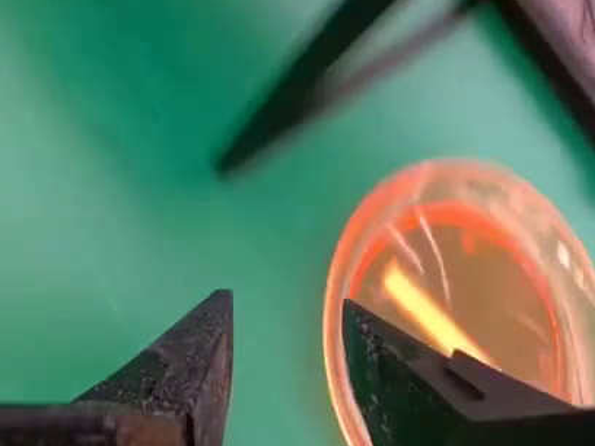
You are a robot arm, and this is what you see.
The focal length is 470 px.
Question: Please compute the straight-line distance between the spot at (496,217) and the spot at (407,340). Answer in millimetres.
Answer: 177 mm

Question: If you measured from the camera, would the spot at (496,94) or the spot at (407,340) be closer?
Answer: the spot at (407,340)

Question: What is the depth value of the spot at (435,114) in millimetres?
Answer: 247 mm

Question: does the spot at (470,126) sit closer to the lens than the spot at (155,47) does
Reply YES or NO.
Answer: NO

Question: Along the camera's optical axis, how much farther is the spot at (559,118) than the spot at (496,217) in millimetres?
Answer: 51 mm

